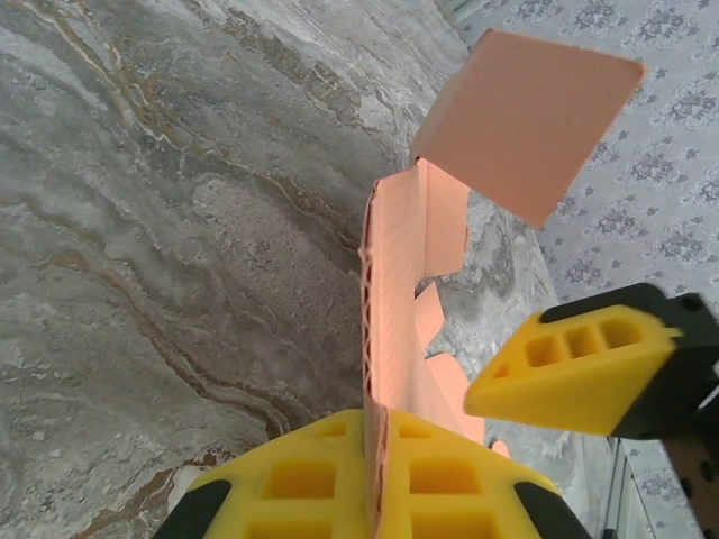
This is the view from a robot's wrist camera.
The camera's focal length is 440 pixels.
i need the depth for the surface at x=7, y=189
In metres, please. approximately 0.138 m
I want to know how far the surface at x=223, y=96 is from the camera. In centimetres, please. approximately 22.4 cm
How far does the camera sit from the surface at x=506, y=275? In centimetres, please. approximately 48.5 cm
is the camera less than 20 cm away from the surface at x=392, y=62 no
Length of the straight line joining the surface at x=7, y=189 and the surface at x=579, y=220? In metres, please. approximately 0.677 m
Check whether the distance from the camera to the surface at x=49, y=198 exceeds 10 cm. yes
